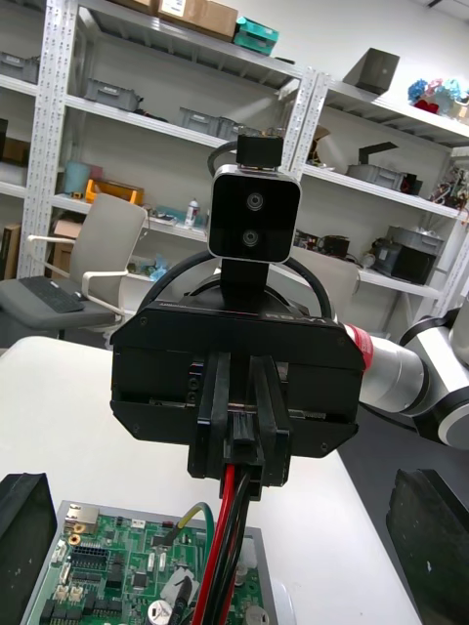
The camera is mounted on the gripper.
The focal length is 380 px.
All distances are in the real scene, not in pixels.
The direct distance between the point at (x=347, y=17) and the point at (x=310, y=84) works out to 0.7 m.
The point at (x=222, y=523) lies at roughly 0.1 m from the camera.
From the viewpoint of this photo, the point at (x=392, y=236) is 3.0 m away.
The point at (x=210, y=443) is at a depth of 0.1 m.
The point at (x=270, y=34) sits 2.2 m from the camera.
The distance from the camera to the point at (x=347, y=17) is 2.6 m.
